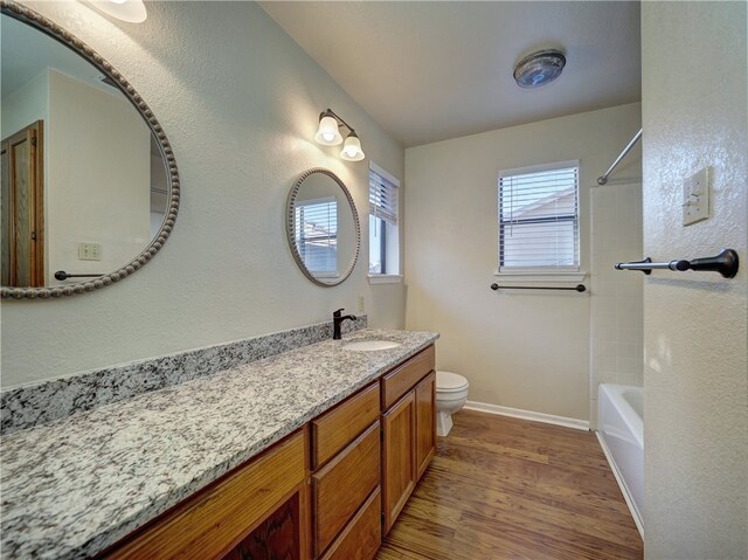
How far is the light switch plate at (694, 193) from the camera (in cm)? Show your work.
Endpoints: (696, 171), (696, 223)
Actual size ~ 11.9 cm
Apparent size = 223 - 171 = 52 px
Focal length ~ 300 px
Distance = focal length * actual size / apparent size = 300 * 11.9 / 52 = 68.7 cm
